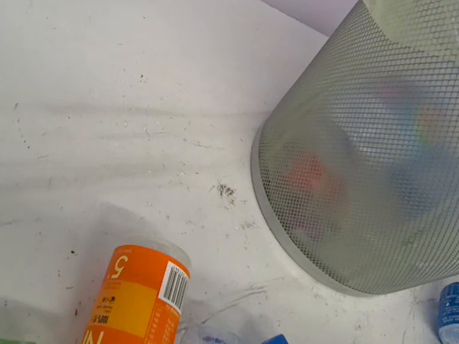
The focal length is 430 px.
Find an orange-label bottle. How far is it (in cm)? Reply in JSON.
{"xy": [137, 313], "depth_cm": 26.2}
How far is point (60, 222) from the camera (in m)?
0.337
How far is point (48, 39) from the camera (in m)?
0.422
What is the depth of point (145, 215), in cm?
37.1
